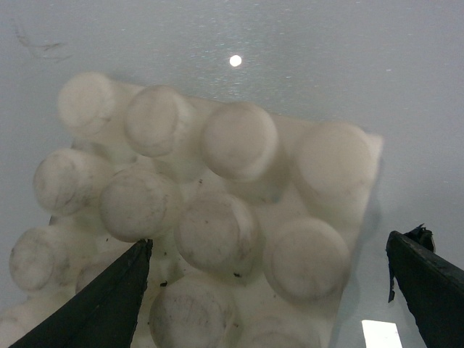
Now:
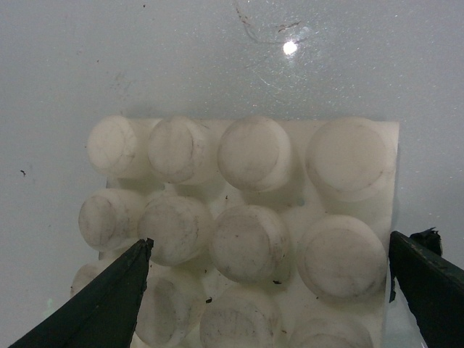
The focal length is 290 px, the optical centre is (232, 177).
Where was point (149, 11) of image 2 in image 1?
out of view
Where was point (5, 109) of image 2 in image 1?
out of view
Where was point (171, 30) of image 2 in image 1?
out of view
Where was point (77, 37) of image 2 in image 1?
out of view
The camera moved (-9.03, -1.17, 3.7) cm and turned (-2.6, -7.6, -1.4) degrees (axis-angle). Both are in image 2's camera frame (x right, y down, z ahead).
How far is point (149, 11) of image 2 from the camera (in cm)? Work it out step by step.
Same point in image 1: out of view, so can't triangulate
Estimated depth ≈ 15.5 cm
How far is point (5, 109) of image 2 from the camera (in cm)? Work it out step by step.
Same point in image 1: out of view, so can't triangulate
Estimated depth ≈ 19.3 cm
